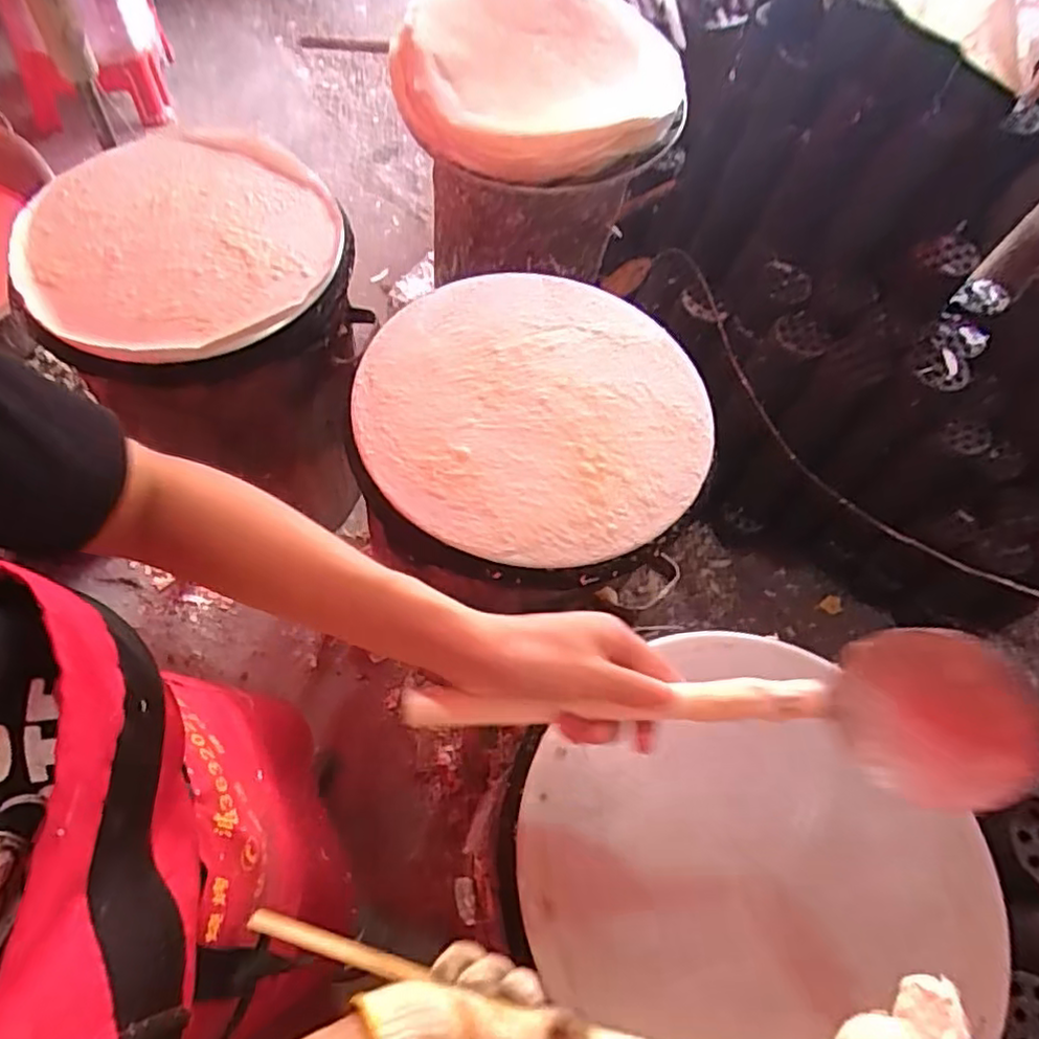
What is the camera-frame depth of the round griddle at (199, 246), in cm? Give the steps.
Opposite edges: (8, 246), (346, 246)
True size across the view ≈ 41.0 cm
Apparent size = 346 − 8 = 338 px
Focal length ≈ 680 px
Depth = focal length × true size / apparent size = 680 × 41.0 / 338 = 82.5 cm
